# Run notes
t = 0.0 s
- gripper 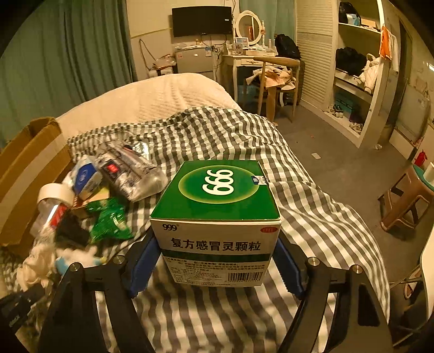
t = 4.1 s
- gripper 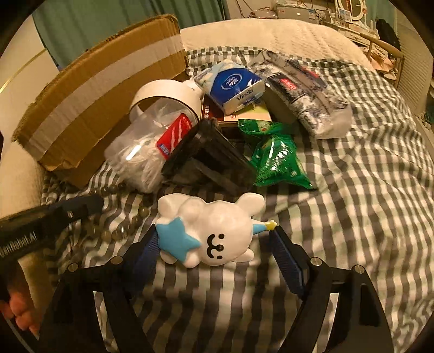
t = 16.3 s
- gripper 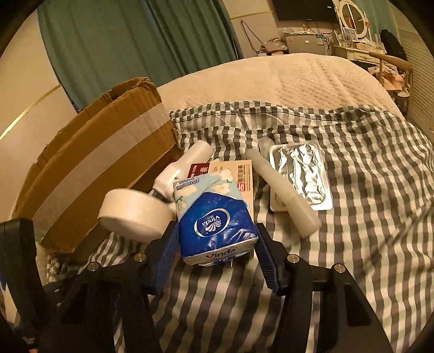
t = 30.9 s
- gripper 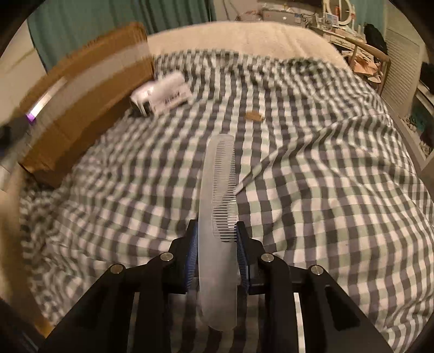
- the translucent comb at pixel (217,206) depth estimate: 12 cm
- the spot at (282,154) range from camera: 16 cm
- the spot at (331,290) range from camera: 5 cm
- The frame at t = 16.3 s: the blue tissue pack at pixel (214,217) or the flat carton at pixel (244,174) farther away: The flat carton
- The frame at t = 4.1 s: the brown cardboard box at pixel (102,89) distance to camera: 14 cm
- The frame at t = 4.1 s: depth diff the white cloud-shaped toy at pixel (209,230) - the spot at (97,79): -4 cm
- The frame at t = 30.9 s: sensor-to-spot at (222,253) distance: 10 cm
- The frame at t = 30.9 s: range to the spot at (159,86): 22 cm
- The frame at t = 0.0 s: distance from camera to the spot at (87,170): 21 cm
